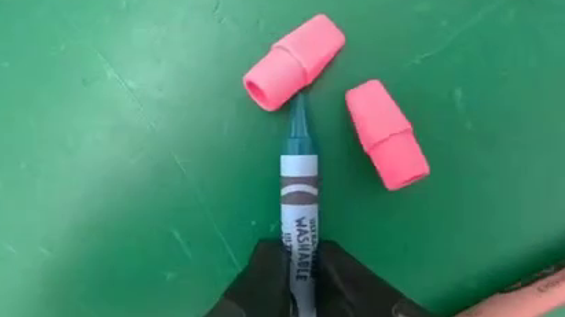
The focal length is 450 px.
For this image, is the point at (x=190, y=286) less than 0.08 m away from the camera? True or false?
False

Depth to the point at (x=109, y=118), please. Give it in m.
0.100 m

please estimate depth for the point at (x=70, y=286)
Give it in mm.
105 mm

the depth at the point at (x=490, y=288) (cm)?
10.3 cm

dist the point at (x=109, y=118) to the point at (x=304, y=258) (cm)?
5.4 cm

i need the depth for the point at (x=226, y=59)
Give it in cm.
9.7 cm

